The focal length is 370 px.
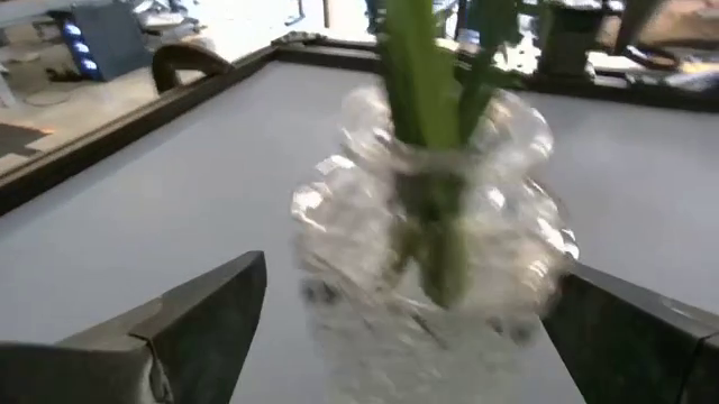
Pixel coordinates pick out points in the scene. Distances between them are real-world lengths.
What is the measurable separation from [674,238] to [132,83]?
3082 mm

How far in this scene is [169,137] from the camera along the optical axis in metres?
0.328

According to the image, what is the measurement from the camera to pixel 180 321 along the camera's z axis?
6.6cm

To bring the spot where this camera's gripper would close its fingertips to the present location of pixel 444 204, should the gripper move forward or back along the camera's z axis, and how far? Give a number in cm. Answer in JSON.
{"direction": "back", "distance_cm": 3.0}

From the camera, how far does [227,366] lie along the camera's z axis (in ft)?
0.276

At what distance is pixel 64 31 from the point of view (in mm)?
2369

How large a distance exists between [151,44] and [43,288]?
356.8cm

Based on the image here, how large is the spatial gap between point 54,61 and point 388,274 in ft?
11.717

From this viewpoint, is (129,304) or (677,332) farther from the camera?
(129,304)

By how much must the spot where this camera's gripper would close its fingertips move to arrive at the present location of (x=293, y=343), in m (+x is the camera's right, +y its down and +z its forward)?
(-0.043, 0.046, 0.061)

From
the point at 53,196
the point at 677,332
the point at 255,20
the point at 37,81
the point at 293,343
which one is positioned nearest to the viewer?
the point at 677,332

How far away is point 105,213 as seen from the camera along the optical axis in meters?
0.245

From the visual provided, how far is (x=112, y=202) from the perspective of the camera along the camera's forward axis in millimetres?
255

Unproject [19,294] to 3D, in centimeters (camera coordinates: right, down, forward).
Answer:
(-18.4, 4.8, 19.3)

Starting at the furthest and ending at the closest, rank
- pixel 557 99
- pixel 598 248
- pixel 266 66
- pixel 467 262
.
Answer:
1. pixel 266 66
2. pixel 557 99
3. pixel 598 248
4. pixel 467 262

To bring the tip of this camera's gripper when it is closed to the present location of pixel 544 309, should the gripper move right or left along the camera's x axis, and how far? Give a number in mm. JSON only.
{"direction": "right", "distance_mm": 31}

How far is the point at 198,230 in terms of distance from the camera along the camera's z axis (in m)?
0.232

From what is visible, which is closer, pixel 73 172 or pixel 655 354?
pixel 655 354

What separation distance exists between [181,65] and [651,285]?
0.461 m

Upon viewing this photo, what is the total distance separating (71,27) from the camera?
7.687 feet

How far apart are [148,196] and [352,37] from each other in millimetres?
363

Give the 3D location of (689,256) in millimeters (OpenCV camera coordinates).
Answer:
(190, 30, 210)

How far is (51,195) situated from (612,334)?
0.336m

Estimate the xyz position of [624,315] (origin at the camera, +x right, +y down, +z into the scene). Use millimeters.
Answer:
(51, 22, 71)

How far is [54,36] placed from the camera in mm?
2498

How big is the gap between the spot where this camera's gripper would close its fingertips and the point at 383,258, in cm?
2.6
